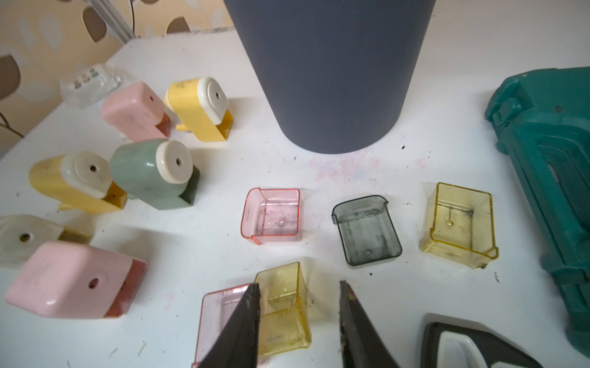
Does the width of the translucent pink tray at [271, 219] exceed 4 inches? True or false?
False
